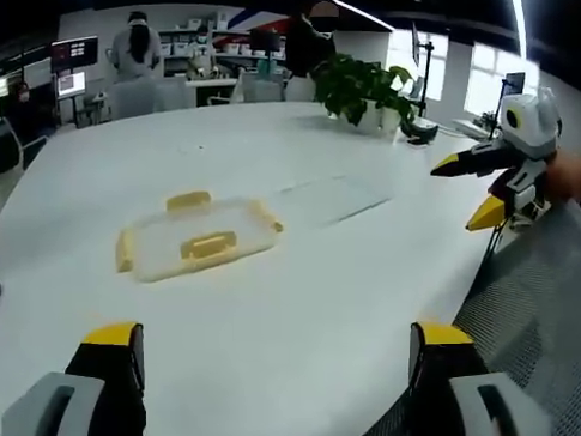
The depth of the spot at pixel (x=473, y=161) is 26.8 cm.
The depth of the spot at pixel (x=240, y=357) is 17.6 cm.
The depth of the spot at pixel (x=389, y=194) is 44.1 cm.
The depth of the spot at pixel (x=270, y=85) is 247.6 cm.
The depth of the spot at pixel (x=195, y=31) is 411.6 cm.
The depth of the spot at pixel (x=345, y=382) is 16.3 cm.
